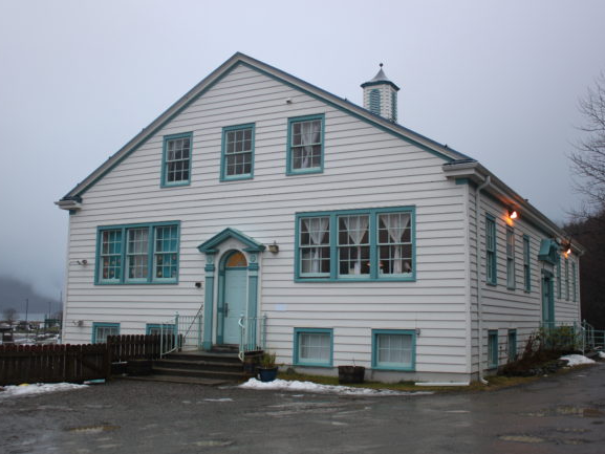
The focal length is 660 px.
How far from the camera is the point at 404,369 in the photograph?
15660 mm

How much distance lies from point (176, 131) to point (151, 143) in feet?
3.32

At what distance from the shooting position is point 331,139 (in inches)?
689

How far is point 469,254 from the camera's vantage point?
15.4 m

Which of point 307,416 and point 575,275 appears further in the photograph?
point 575,275

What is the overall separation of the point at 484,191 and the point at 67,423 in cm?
1120

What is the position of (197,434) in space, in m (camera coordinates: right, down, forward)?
(-1.49, 2.95, 9.46)

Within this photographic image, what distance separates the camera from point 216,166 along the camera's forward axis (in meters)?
19.4

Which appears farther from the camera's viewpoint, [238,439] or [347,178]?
[347,178]

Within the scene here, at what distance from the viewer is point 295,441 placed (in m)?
8.78

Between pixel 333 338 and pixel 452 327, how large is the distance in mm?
3058

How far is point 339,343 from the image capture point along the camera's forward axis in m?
16.6

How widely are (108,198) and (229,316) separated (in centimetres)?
605

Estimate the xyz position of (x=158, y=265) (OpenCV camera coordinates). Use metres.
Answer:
(-4.34, 1.17, 20.10)

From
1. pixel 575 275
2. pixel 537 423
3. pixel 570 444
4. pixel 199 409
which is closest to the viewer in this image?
pixel 570 444

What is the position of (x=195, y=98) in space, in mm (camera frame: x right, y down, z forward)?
(-3232, -3900, 20102)

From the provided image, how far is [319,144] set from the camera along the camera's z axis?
17.7 metres

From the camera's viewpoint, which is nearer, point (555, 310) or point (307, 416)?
point (307, 416)

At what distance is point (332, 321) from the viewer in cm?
1680

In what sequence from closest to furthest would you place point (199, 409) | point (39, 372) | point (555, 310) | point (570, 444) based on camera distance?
1. point (570, 444)
2. point (199, 409)
3. point (39, 372)
4. point (555, 310)

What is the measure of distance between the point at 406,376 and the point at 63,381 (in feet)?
26.5

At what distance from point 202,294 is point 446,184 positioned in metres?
7.63

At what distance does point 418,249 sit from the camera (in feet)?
52.3
